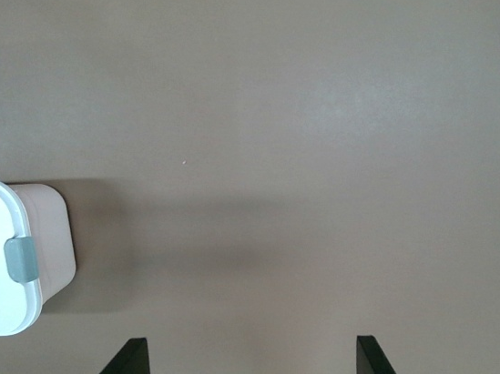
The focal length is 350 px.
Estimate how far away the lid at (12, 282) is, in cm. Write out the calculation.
Physical size: about 21.7 cm
Edges: (12, 191), (12, 334)
Apparent size = 334 - 191 = 143 px
Depth = focal length * physical size / apparent size = 350 * 21.7 / 143 = 53.1 cm
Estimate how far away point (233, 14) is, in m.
0.563
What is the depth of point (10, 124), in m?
0.619
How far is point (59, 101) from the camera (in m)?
0.607
